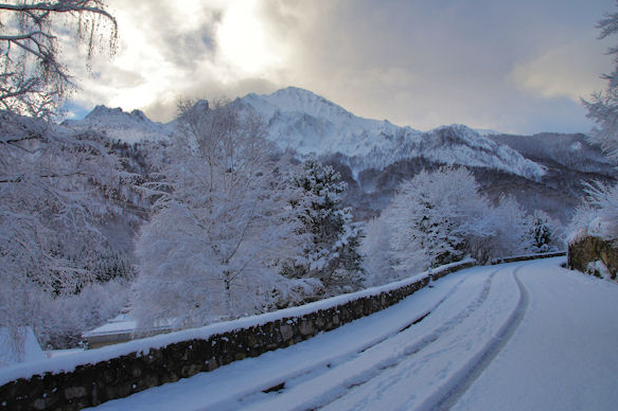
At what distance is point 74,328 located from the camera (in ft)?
118

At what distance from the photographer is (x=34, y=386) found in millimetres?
3298

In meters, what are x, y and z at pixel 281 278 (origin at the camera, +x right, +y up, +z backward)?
(-0.91, -2.39, -10.15)

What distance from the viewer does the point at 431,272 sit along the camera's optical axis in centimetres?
1813

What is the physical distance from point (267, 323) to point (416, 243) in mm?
28279

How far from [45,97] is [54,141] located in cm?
87

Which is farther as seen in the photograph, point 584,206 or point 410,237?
point 410,237

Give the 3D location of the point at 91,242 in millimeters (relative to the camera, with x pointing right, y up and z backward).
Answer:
(-4176, -701, -5923)

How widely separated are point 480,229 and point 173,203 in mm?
31996

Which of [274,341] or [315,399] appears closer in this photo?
[315,399]

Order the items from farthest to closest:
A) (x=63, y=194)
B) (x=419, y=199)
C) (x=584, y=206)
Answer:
1. (x=419, y=199)
2. (x=584, y=206)
3. (x=63, y=194)

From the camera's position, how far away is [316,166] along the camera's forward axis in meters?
19.3

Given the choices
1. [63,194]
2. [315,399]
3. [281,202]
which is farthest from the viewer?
[281,202]

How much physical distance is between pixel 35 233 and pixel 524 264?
1303 inches

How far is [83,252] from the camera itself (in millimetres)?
6101

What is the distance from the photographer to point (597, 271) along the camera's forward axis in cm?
1503

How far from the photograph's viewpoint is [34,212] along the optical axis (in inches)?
215

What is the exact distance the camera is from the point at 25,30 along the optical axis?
18.1 ft

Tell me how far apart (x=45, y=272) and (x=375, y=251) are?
4223 cm

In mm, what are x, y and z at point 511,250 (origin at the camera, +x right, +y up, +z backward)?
(26909, -5977, -41047)

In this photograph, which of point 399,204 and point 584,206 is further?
point 399,204

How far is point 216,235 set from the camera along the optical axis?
32.1ft

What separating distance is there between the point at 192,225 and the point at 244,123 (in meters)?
4.10
